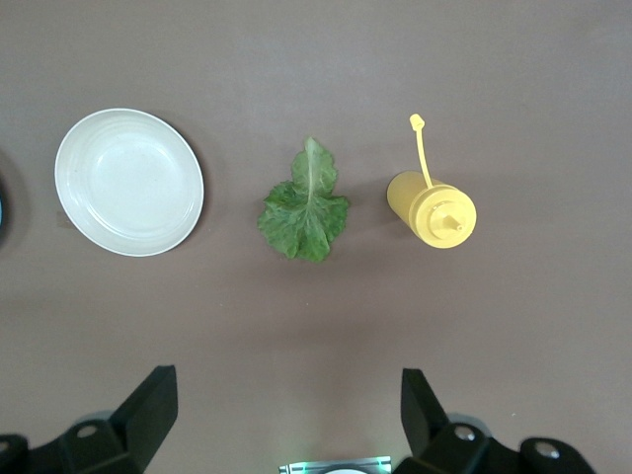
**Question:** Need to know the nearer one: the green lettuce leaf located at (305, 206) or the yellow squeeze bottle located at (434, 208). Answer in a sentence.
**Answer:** Of the yellow squeeze bottle located at (434, 208) and the green lettuce leaf located at (305, 206), the one nearer the lens is the yellow squeeze bottle.

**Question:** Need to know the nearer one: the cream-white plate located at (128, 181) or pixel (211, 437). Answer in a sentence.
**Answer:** Of pixel (211, 437) and the cream-white plate located at (128, 181), the one nearer the lens is the cream-white plate located at (128, 181).

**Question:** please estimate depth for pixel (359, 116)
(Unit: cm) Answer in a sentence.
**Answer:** Pixel (359, 116) sits 50.9 centimeters from the camera.

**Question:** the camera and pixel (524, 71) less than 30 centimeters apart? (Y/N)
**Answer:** N

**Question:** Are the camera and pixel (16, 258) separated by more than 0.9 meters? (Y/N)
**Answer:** N

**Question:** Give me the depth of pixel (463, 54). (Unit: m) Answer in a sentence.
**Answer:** In camera coordinates, pixel (463, 54) has a depth of 0.488 meters.

